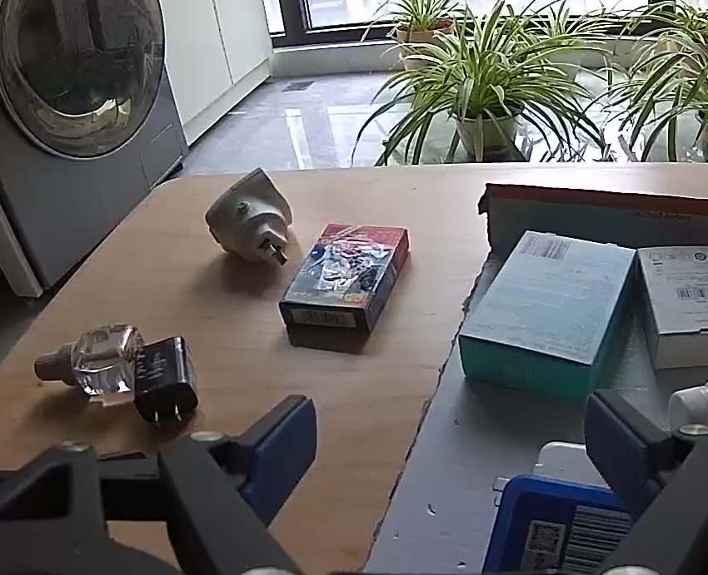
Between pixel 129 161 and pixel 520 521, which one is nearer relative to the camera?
pixel 520 521

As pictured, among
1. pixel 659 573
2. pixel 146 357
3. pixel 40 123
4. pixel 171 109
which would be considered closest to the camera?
pixel 659 573

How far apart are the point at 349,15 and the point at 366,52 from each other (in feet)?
0.566

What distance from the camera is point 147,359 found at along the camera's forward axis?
14.07 inches

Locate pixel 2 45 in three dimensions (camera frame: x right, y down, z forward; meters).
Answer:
(-0.659, -0.421, 0.941)

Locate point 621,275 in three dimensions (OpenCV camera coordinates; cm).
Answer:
(14.3, -0.5, 31.3)

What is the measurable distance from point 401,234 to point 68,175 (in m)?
1.010

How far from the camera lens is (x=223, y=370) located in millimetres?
370

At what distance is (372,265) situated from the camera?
39.7 centimetres

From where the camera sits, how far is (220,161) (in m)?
1.596

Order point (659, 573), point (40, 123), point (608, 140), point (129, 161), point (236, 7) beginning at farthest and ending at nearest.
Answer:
point (236, 7) → point (129, 161) → point (608, 140) → point (40, 123) → point (659, 573)

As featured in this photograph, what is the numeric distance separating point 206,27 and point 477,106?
890 millimetres

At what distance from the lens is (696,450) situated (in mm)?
80

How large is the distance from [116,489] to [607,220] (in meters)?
0.341

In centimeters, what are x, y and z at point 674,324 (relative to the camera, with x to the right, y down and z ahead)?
(16.0, 2.0, 28.4)

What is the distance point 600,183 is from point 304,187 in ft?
0.820

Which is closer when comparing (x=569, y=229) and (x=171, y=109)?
(x=569, y=229)

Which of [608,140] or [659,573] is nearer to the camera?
[659,573]

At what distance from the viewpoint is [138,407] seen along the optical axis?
33.5 cm

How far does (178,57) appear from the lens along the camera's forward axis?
5.024ft

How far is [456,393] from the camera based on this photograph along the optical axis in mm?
317

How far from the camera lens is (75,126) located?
114.0 centimetres

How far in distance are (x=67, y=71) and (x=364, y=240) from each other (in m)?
1.003
